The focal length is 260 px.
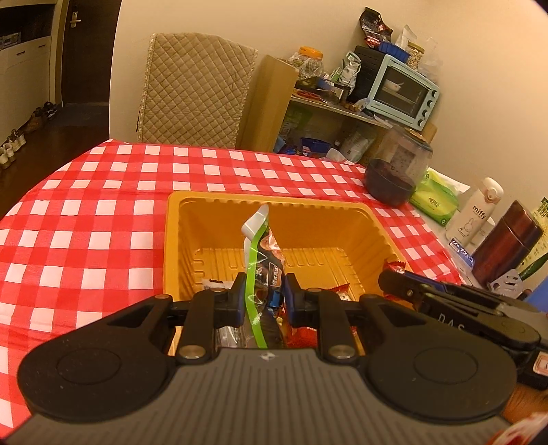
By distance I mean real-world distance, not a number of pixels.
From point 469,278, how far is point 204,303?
0.598 m

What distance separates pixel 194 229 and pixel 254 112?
1.050 metres

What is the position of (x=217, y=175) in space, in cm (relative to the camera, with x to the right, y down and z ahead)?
(-8.7, -7.3, 43.9)

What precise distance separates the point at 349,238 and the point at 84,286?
355 millimetres

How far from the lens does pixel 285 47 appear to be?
1.077 meters

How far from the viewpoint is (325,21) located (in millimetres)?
1012

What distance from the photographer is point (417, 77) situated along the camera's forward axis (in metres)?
0.991

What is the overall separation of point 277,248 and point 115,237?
22.4 cm

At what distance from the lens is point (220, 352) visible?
6.0cm

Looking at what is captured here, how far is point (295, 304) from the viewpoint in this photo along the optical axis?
3.98 inches

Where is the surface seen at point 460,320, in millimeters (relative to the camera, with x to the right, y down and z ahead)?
(110, 59, 105)

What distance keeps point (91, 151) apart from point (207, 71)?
680 millimetres

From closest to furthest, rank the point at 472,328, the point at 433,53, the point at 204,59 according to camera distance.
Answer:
the point at 472,328, the point at 204,59, the point at 433,53

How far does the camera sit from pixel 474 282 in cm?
42.2

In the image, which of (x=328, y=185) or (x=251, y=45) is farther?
(x=251, y=45)

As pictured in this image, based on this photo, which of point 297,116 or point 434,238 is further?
point 297,116

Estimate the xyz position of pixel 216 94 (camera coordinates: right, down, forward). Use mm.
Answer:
(-207, -503, 958)

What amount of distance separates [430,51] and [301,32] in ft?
2.399

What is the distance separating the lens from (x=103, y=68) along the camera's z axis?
1.980 m

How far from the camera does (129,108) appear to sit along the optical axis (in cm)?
107.3

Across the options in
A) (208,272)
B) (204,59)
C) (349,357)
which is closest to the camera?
(349,357)

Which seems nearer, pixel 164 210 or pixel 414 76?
pixel 164 210

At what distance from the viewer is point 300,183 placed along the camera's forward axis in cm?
49.7
